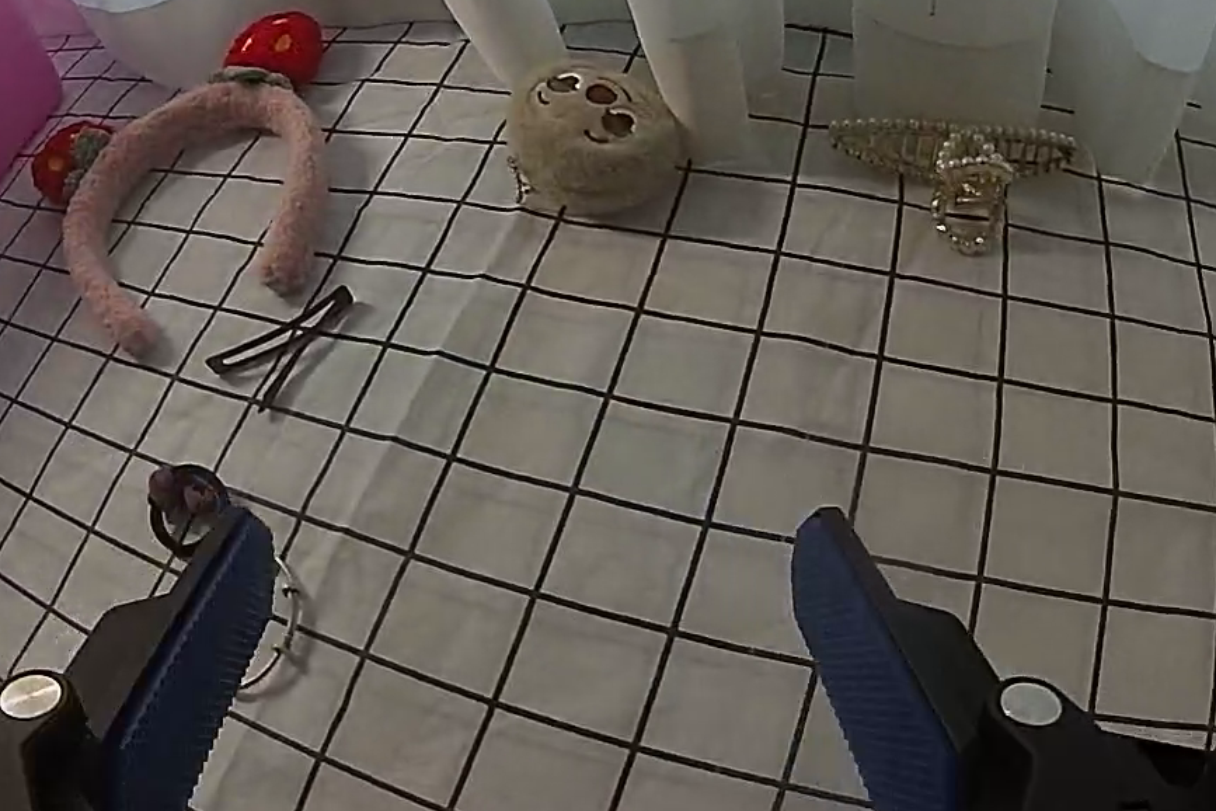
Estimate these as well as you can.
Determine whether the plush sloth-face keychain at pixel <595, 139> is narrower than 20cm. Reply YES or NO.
YES.
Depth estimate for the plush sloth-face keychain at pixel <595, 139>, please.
Around 34cm.
